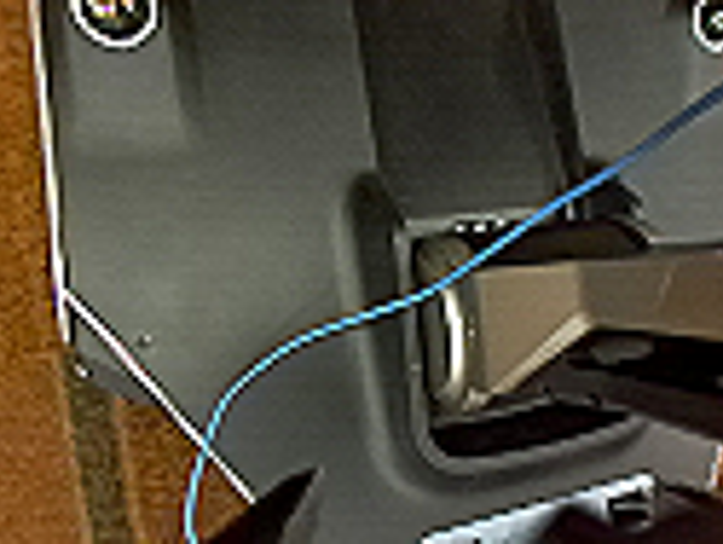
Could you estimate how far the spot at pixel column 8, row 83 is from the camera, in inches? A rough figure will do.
24 inches, roughly.
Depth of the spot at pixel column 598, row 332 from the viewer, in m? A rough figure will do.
Roughly 0.27 meters.
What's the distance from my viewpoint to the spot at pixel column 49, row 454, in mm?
Around 638 millimeters.
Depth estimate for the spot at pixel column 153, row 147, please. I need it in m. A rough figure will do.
Roughly 0.38 meters.
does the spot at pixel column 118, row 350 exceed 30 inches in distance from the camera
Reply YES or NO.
NO.
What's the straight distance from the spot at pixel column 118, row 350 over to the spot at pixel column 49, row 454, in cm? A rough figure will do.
approx 38 centimeters
